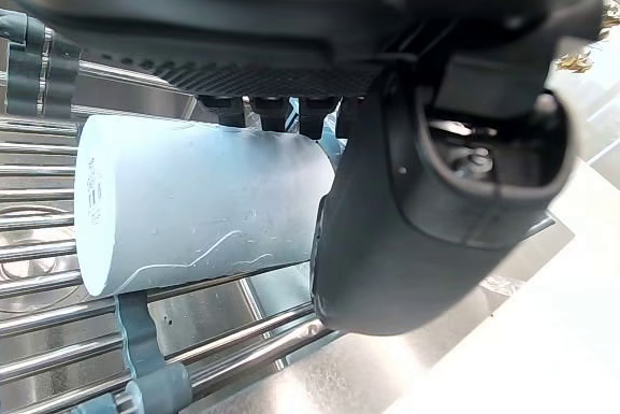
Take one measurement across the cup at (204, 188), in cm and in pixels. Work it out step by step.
Actual size ≈ 5.2 cm
Edge pixels: (204, 124), (204, 279)
Apparent size = 279 - 124 = 155 px
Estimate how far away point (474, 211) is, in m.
0.049
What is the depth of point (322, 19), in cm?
4.7
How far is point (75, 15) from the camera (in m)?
0.048
